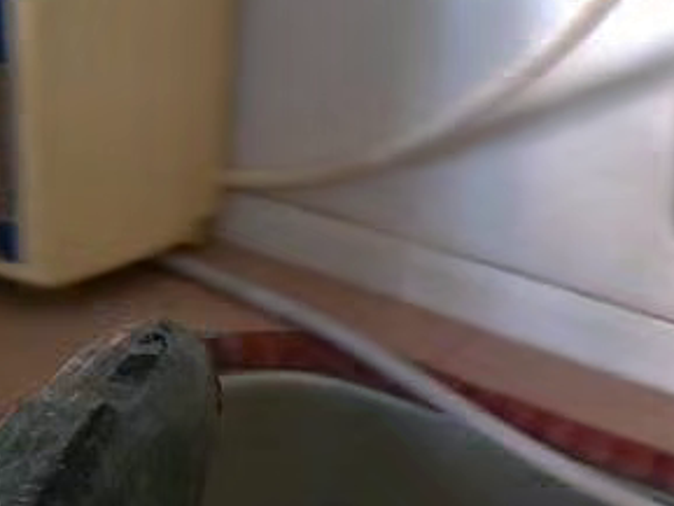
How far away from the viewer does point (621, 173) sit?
44.8 cm

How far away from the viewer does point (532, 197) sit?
47.5 cm

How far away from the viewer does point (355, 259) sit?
53.6 cm

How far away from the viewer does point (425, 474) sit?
43.0 cm

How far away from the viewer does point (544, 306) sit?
48.2 cm

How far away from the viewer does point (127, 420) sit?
7.8 cm

